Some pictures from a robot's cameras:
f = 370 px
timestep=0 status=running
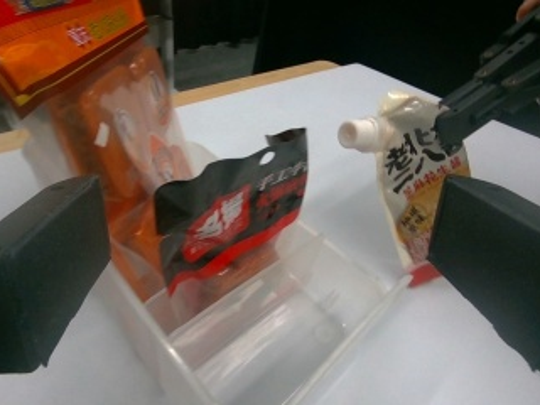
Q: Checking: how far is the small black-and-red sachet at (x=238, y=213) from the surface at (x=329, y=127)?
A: 35.4cm
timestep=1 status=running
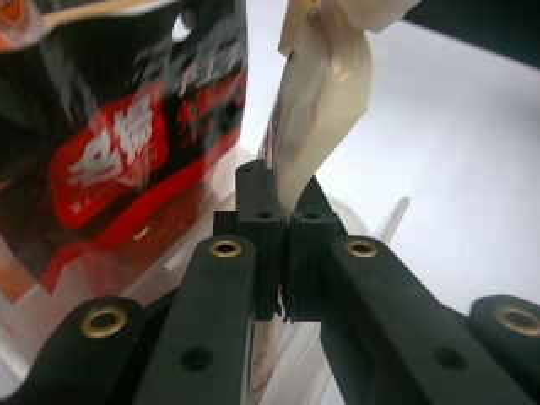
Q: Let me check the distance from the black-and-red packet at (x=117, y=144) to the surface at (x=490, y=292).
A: 23.9cm
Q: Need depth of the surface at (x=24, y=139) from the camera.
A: 6.9cm
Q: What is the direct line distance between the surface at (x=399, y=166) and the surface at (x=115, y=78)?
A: 26.6cm
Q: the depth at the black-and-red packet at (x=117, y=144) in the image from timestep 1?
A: 9.5cm
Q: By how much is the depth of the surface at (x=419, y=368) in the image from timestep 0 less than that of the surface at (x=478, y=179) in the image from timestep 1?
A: 6.3cm
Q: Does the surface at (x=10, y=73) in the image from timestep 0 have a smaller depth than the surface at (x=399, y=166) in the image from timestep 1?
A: yep
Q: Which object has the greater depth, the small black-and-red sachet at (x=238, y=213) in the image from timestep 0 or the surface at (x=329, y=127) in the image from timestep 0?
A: the surface at (x=329, y=127) in the image from timestep 0
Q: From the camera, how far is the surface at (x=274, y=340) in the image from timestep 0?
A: 25.3cm
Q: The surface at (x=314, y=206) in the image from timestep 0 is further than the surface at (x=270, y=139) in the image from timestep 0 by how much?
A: 18.1cm
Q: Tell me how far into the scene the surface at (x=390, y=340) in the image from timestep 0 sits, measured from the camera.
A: 26.8cm
